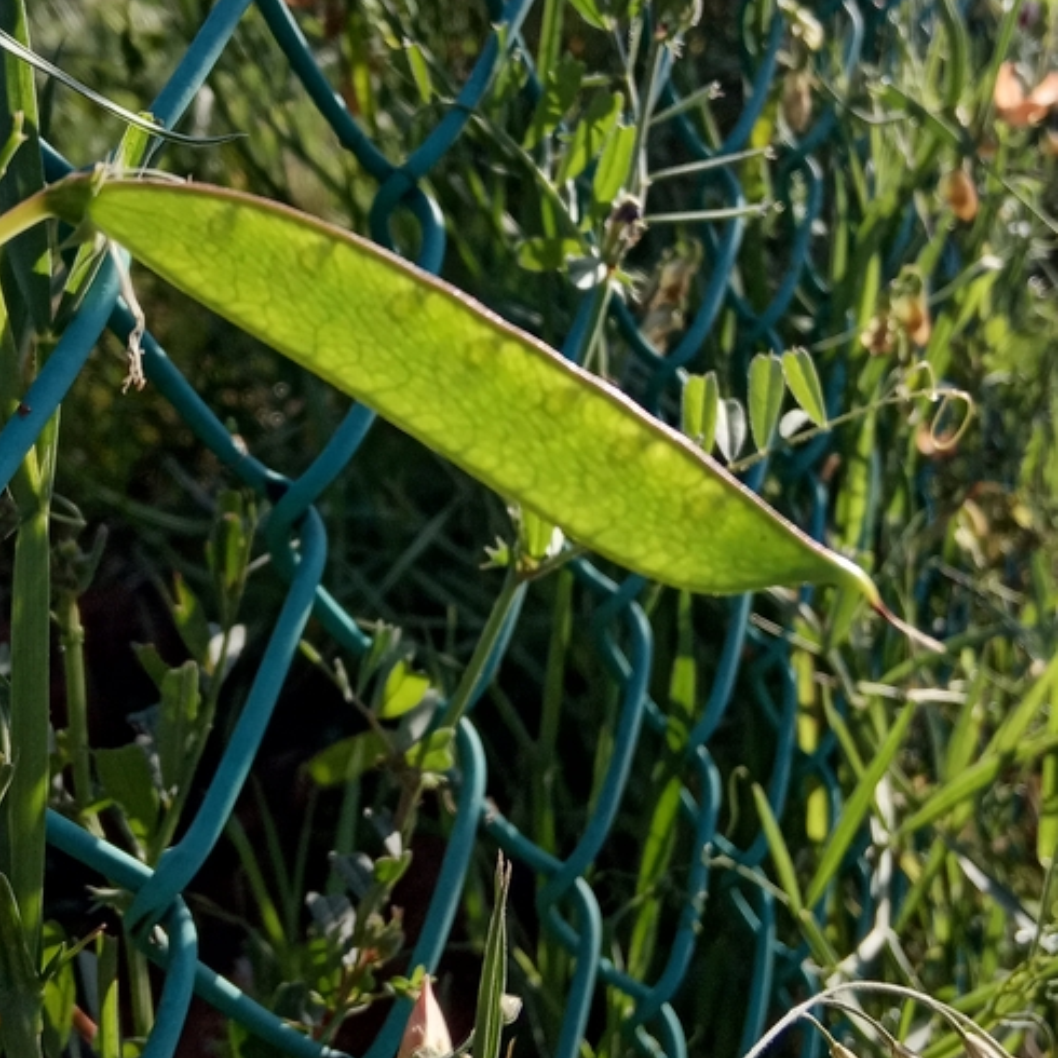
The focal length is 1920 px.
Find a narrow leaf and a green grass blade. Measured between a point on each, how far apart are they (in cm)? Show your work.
Narrow leaf: pixel (860, 806), depth ≈ 35.2 cm
Green grass blade: pixel (7, 96), depth ≈ 18.6 cm
Offset in the image plane ≈ 15.3 cm
Depth offset = 35.2 − 18.6 = 16.6 cm
Straight-line distance = √(offset in the image plane² + depth offset²) = √(15.3² + 16.6²) = 22.6 cm
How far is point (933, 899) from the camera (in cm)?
41.5
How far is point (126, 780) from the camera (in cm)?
23.2
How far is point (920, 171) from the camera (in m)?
0.452
